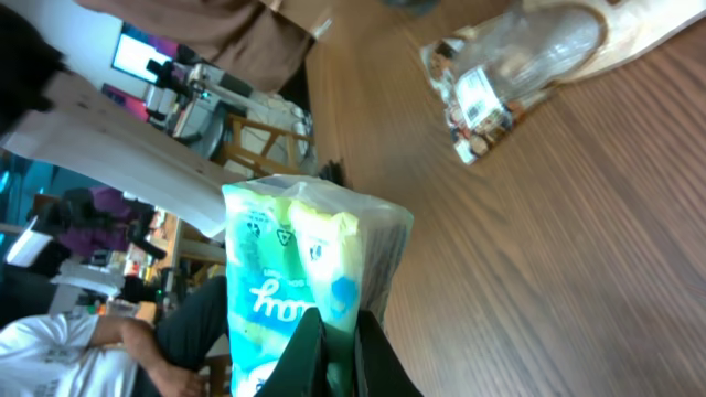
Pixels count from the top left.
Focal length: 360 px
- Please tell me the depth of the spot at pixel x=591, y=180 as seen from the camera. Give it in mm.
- It's about 273 mm away.
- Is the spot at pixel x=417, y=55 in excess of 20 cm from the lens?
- yes
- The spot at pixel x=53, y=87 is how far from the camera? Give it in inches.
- The depth is 10.1 in.
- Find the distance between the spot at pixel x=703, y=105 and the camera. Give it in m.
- I'd estimate 0.233 m.
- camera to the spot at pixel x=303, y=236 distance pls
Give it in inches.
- I'd estimate 3.4 in.
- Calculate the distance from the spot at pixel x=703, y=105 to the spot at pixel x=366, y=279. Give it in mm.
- Around 283 mm.
